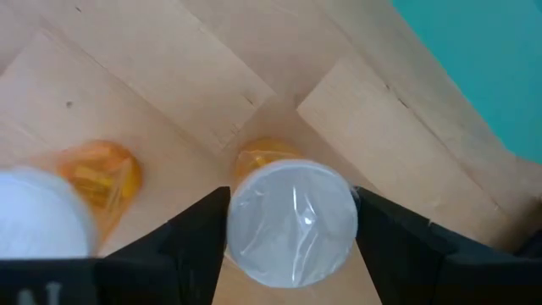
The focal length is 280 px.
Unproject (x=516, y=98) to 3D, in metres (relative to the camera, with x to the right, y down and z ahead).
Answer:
(0.143, -0.032, 0.158)

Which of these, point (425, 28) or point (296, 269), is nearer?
point (296, 269)

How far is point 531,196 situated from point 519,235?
1.03 inches

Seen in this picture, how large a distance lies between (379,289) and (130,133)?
0.12 m

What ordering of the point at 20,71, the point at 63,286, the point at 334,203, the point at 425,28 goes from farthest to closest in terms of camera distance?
the point at 425,28 > the point at 20,71 > the point at 334,203 > the point at 63,286

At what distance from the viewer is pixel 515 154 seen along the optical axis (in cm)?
16.4

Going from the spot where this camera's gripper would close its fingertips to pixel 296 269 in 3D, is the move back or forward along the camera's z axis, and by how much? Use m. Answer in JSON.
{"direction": "back", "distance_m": 0.023}

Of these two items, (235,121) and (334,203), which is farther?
(235,121)

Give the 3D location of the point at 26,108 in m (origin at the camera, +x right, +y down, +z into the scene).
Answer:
(-0.113, -0.021, 0.126)

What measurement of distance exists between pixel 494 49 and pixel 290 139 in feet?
0.41

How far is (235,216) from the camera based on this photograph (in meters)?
0.08

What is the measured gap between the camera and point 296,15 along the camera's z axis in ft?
0.44

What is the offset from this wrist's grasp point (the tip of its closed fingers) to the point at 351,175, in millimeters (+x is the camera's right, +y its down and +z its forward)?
(34, -6, 42)

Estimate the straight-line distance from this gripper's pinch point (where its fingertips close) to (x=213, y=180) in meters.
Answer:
0.05

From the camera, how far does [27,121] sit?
0.13m

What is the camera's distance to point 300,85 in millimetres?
139

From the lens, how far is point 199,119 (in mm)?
136

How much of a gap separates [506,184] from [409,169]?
0.217ft

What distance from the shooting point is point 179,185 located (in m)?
0.14

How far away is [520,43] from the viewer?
15.2 centimetres

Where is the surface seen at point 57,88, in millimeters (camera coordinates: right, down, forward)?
(-99, -30, 126)

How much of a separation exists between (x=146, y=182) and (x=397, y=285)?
0.387 feet

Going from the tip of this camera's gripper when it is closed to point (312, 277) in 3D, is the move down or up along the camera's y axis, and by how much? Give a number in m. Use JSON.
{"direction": "down", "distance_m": 0.021}

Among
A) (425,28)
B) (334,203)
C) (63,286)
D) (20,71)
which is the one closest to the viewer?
(63,286)

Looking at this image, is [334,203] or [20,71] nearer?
[334,203]

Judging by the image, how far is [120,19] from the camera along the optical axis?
0.12 m

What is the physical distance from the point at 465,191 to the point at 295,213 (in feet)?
0.44
